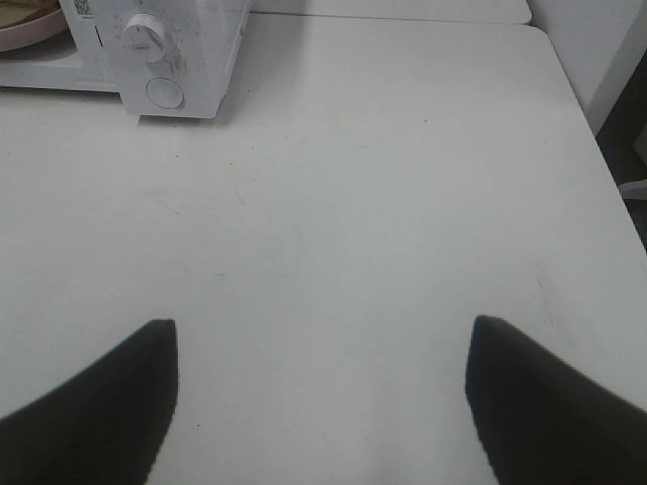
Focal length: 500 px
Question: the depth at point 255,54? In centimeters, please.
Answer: 62.6 cm

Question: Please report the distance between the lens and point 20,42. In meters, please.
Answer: 0.511 m

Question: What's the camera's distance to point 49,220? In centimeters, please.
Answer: 45.3 cm

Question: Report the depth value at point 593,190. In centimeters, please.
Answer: 49.4 cm

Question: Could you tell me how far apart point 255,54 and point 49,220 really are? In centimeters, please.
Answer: 31.4 cm

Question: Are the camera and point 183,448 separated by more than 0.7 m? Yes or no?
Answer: no

